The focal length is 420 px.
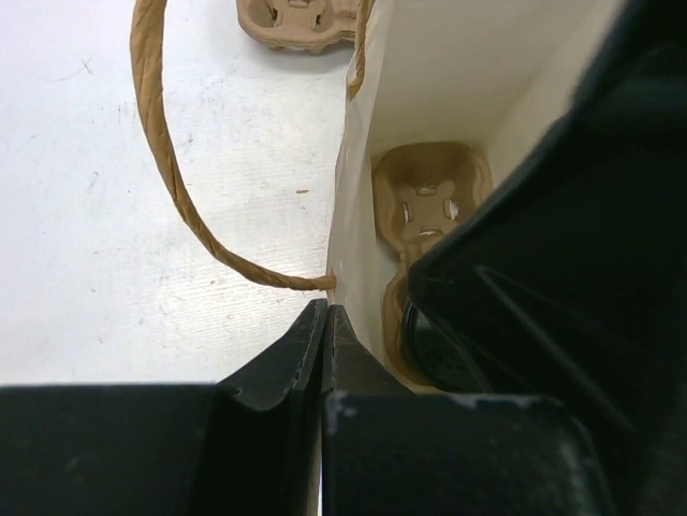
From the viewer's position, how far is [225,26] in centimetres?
44.3

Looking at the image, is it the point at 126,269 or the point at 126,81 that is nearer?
the point at 126,269

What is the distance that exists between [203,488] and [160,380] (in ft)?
1.289

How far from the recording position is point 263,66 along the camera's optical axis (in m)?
0.439

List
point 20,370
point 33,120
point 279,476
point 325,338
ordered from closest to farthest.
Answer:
1. point 279,476
2. point 325,338
3. point 20,370
4. point 33,120

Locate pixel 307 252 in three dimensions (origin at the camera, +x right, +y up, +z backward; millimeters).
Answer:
(-33, 10, -410)

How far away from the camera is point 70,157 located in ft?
1.353

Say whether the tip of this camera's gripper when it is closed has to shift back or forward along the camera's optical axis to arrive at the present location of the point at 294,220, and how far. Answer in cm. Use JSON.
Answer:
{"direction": "forward", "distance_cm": 26.5}

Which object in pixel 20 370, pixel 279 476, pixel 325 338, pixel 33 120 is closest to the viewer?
pixel 279 476

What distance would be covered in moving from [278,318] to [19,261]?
250 mm

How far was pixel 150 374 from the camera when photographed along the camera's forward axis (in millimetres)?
384

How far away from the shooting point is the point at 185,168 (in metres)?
0.417

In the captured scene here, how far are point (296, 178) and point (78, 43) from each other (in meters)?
0.269

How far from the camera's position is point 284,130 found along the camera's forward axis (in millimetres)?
429

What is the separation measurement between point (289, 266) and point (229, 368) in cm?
11.0

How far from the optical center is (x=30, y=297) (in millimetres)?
389

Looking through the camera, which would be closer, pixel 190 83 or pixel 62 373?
pixel 62 373

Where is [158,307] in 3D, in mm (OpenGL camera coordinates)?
(-171, -42, -394)

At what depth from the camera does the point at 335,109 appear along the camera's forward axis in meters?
0.436

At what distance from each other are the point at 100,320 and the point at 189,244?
0.351 feet

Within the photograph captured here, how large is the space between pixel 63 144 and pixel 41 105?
0.159 ft

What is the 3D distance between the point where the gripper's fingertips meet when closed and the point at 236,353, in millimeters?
267

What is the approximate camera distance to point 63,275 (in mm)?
394

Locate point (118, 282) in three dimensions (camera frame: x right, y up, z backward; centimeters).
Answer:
(-21.0, -1.8, -39.6)

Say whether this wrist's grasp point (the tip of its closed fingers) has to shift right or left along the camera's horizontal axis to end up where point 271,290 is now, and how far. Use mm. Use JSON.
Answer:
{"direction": "left", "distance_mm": 62}

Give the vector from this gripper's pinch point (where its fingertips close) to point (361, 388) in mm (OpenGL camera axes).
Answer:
(9, -6, 73)

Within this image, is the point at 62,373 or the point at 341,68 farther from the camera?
the point at 341,68
